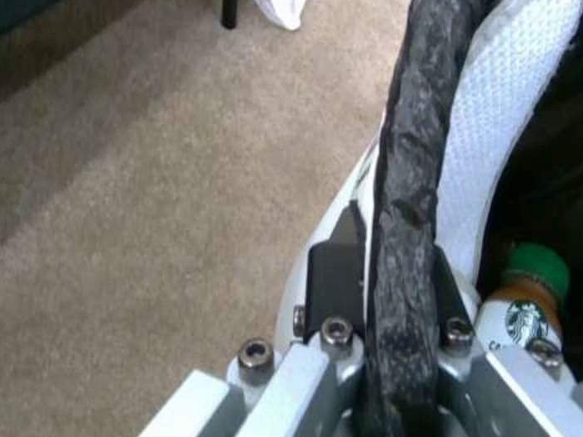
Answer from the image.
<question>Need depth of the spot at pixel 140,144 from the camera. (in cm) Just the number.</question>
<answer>56.5</answer>
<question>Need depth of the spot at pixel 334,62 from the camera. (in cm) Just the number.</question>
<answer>73.4</answer>
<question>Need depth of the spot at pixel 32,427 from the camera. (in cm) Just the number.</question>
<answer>40.1</answer>
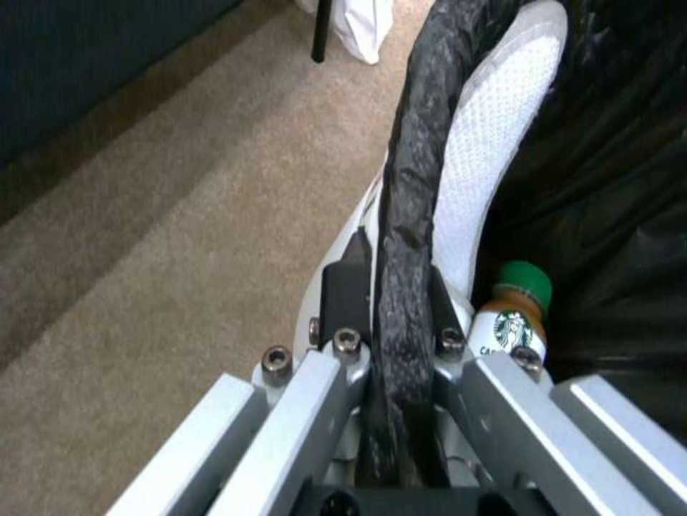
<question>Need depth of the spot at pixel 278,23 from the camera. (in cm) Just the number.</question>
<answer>69.2</answer>
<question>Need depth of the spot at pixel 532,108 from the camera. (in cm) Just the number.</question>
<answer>14.9</answer>
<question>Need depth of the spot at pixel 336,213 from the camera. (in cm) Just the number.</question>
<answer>55.1</answer>
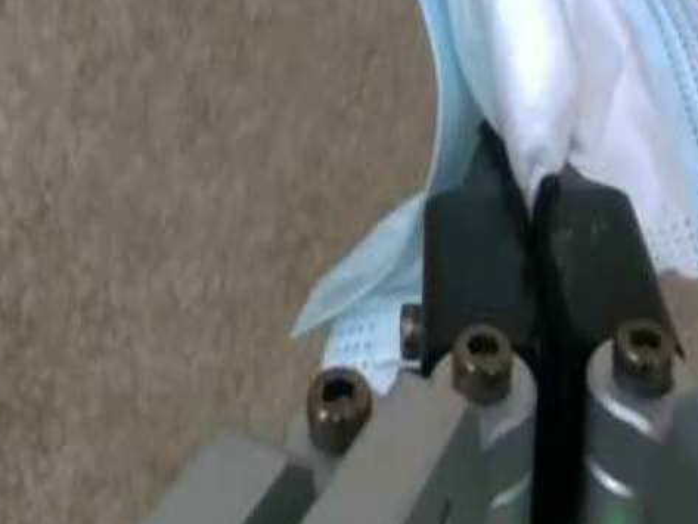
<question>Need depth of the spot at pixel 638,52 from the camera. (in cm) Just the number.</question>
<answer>13.7</answer>
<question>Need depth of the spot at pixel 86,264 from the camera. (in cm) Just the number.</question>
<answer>19.3</answer>
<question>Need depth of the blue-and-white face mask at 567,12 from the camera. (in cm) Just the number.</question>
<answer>13.2</answer>
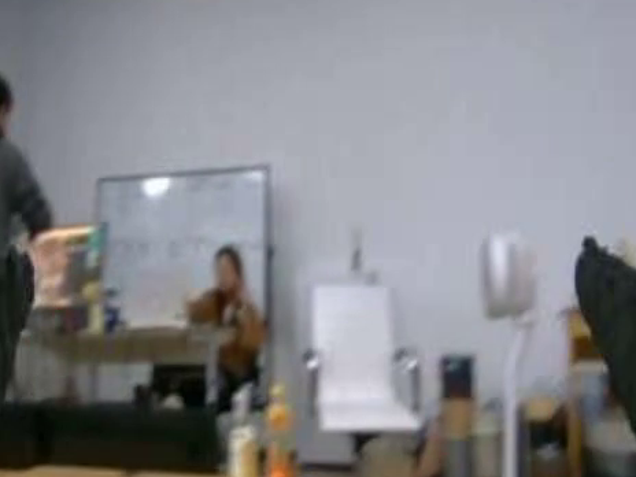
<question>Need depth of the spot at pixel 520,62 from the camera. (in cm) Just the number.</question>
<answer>456.0</answer>
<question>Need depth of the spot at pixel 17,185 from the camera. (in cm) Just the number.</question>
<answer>284.4</answer>
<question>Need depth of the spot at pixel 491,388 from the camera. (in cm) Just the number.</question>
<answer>440.5</answer>
